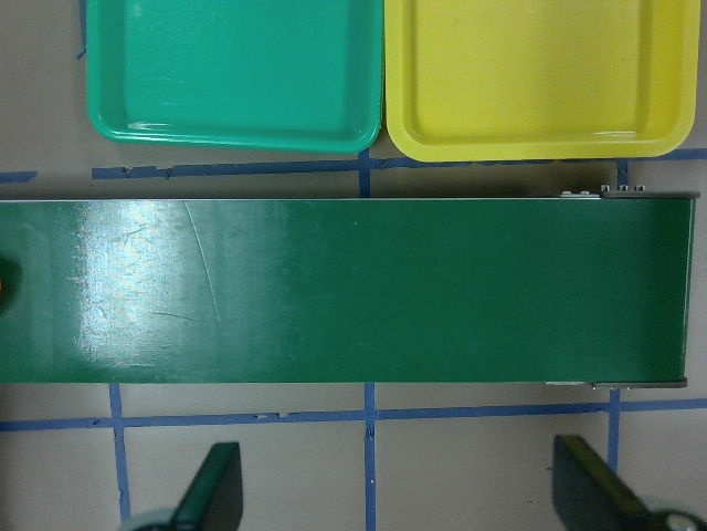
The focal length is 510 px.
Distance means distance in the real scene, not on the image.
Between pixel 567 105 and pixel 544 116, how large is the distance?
2.3cm

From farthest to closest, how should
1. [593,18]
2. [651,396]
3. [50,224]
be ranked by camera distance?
[651,396]
[593,18]
[50,224]

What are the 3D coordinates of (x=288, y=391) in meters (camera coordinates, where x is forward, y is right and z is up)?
(0.495, -0.064, -0.121)

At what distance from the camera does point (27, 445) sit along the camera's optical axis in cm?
50.3

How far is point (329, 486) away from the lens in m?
0.507

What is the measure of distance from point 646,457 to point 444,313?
0.910 feet

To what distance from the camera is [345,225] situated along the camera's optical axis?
1.327ft

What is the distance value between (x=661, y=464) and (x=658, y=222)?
0.847 ft

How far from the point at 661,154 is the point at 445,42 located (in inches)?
8.18

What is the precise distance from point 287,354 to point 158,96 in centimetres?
25.7

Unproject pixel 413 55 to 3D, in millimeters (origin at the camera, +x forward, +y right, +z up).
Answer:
(454, 51, 185)

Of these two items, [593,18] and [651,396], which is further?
[651,396]

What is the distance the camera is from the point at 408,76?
1.475 ft

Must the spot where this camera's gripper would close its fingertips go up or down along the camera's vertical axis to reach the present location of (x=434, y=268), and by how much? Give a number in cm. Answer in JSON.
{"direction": "up", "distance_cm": 5.6}

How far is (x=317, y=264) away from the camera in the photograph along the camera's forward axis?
1.341 ft

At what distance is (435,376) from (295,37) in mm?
316

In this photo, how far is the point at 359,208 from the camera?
1.322ft

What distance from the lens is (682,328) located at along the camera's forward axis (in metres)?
0.413

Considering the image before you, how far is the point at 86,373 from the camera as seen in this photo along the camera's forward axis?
41.8 cm

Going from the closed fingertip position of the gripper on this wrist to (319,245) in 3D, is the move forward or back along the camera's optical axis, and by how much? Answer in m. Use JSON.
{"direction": "forward", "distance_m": 0.246}

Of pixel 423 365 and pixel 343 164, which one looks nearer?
pixel 423 365

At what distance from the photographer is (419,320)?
16.26 inches

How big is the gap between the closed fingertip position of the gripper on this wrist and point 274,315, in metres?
0.265

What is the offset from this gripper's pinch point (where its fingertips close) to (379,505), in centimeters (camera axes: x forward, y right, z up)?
(34.9, 1.2, -17.9)

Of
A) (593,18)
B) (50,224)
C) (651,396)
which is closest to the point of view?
(50,224)

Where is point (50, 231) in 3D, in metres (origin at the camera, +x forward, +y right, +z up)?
(0.407, -0.242, 0.027)

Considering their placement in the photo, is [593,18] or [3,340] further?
[593,18]
